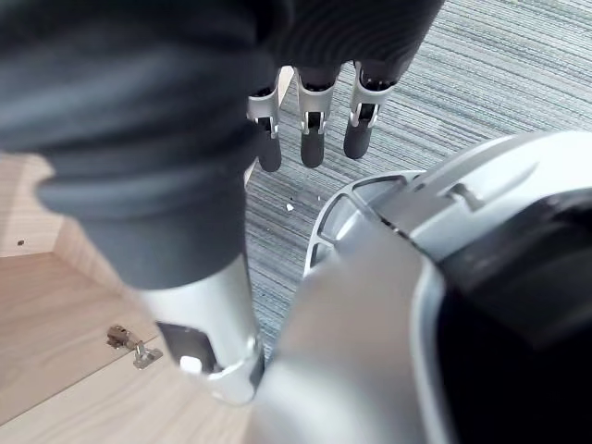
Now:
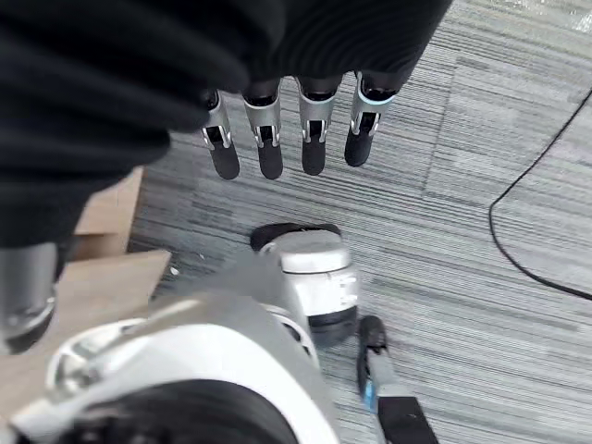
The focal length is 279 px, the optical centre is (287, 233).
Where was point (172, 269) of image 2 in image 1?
[288, 206]
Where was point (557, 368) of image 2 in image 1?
out of view
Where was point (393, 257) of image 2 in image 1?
hidden
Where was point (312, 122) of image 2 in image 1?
on the gripper
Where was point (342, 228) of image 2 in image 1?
hidden
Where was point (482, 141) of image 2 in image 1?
out of view
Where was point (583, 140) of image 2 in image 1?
out of view
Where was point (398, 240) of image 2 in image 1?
hidden
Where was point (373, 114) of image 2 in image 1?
on the gripper
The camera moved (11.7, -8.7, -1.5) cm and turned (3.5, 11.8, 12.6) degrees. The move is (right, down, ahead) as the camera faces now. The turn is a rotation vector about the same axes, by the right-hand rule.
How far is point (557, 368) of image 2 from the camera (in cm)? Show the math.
Match in image 1: out of view, so can't triangulate
Depth: about 57.6 cm
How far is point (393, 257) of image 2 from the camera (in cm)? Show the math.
Match in image 1: hidden, so can't triangulate
Depth: about 58.3 cm
